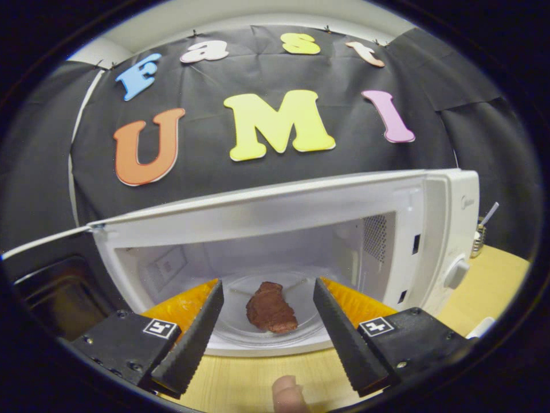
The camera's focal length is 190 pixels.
farther target (the spot at pixel (379, 305), the spot at pixel (185, 183)) ... spot at pixel (185, 183)
depth to the spot at pixel (268, 138) (cm) ... 58.0
the spot at pixel (384, 168) distance from lens (cm) ... 61.7
